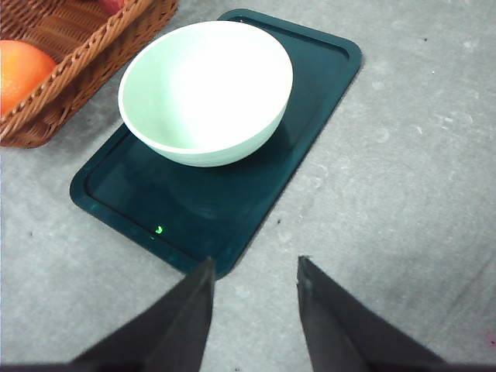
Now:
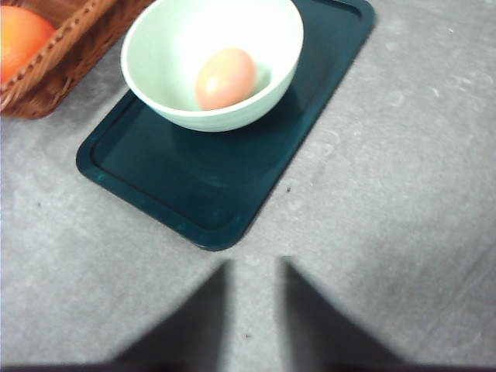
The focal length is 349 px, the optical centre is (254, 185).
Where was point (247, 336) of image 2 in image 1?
[236, 370]
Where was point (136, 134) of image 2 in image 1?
[131, 165]
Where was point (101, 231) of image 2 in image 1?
[92, 261]
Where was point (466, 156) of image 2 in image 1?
[448, 191]
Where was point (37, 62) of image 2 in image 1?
[37, 95]
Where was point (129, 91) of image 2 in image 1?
[123, 124]
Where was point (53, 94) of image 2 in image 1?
[49, 125]
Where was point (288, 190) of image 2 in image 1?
[278, 222]
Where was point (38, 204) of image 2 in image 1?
[30, 233]
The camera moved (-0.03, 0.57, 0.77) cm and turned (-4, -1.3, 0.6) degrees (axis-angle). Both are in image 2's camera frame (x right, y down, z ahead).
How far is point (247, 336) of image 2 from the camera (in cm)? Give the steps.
In image 1: (236, 370)
Lens distortion: small
With the camera's turn undone = (236, 370) rotated by (4, 1.3, -0.6) degrees = (246, 340)
Parallax in y = 340 - 336 = 4 px, too small to triangulate
Depth by eye: about 22.4 cm
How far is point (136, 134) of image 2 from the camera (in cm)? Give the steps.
In image 1: (131, 165)
Lens distortion: small
With the camera's turn undone = (131, 165) rotated by (4, 1.3, -0.6) degrees = (139, 142)
Parallax in y = 142 - 134 = 8 px, too small to triangulate
Depth by eye: about 30.4 cm
